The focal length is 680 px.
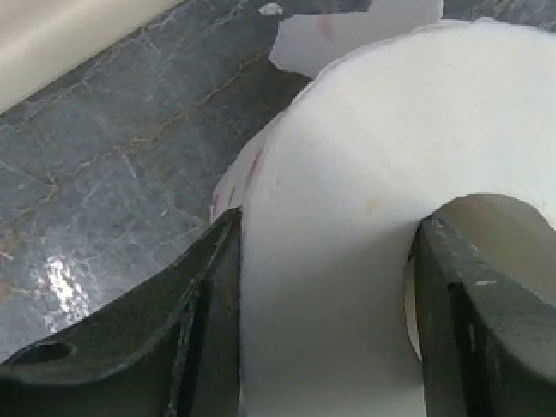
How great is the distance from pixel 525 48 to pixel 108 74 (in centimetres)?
15.1

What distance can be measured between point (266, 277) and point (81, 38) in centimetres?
12.3

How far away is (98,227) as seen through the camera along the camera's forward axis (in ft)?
0.784

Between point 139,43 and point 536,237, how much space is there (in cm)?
15.4

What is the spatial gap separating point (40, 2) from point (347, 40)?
104mm

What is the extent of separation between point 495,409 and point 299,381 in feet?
0.209

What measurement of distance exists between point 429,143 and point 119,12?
12.6cm

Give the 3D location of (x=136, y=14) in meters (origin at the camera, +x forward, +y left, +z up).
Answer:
(0.218, 0.046, 0.063)

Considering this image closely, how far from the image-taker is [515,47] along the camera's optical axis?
131mm

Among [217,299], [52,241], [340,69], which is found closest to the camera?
[217,299]

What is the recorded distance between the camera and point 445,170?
0.433ft

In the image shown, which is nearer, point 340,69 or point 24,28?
point 340,69

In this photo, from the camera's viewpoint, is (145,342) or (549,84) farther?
(549,84)

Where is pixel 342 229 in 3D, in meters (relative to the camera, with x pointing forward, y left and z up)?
(0.131, -0.013, -0.004)

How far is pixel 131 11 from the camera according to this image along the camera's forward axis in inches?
8.52

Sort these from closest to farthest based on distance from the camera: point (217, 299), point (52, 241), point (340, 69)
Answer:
point (217, 299) → point (340, 69) → point (52, 241)

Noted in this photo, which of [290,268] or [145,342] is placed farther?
[290,268]

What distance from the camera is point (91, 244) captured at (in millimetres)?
239

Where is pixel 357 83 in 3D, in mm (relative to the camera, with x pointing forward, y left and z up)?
(130, -16, 25)

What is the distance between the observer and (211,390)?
0.099 meters

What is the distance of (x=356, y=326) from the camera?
0.132m

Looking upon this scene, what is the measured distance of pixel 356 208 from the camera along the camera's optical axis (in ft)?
0.430

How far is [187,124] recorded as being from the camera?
239 mm
